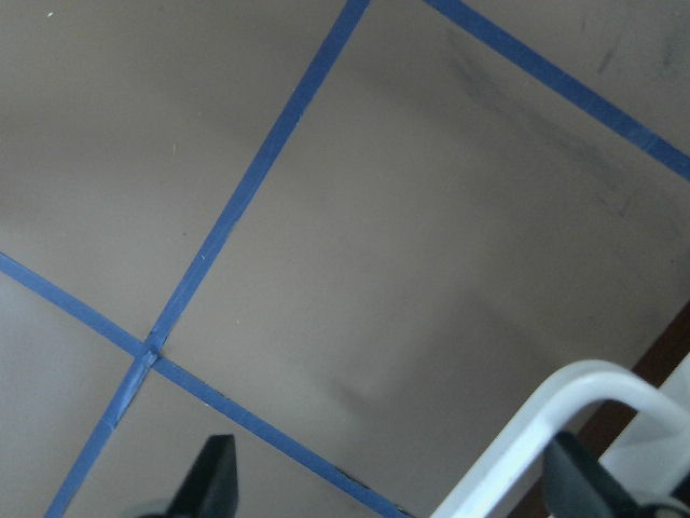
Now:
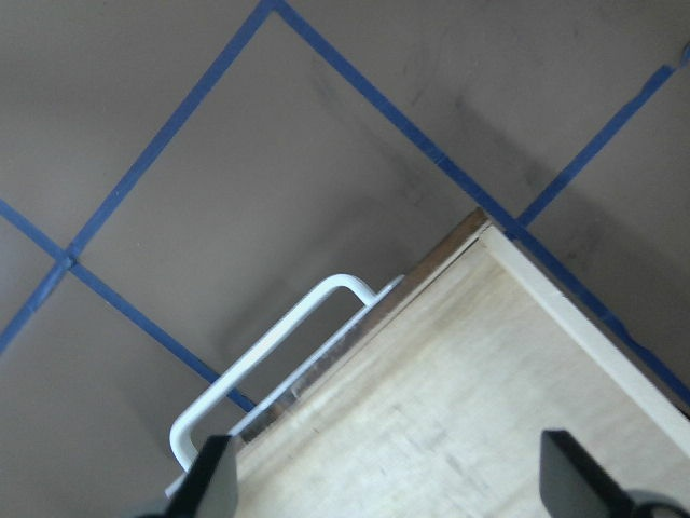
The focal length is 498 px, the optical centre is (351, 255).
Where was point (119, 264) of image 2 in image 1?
[216, 352]
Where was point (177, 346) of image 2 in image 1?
[304, 454]
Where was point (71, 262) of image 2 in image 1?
[154, 357]
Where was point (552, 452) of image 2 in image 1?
on the gripper
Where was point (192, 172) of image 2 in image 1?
[300, 214]
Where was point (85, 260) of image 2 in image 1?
[171, 352]
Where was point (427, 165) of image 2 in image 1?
[631, 155]
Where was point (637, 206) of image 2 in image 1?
out of view
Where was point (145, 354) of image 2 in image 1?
[262, 469]
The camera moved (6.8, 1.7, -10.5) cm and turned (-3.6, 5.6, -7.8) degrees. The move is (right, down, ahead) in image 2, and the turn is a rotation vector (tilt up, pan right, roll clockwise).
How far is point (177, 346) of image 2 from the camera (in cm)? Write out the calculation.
Match in image 1: (304, 454)
Lens distortion: small
Corrected for the turn = (304, 454) rotated by (3.6, -5.6, 7.8) degrees = (232, 410)
Parallax in y = 410 - 346 = 64 px
Pixels from centre = 410 - 255 = 155 px
Depth = (focal length × move down - pixels from centre × move ahead) / parallax = (498 × 1.7 - 155 × (-10.5)) / 64 = (846.6 - (-1627.5)) / 64 = 2474.1 / 64 = 38.7 cm
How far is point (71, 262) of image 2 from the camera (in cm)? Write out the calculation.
Match in image 1: (154, 357)
Lens distortion: small
Corrected for the turn = (154, 357) rotated by (3.6, -5.6, 7.8) degrees = (87, 297)
Parallax in y = 297 - 262 = 35 px
Pixels from centre = 297 - 255 = 42 px
Depth = (focal length × move down - pixels from centre × move ahead) / parallax = (498 × 1.7 - 42 × (-10.5)) / 35 = (846.6 - (-441)) / 35 = 1287.6 / 35 = 36.8 cm
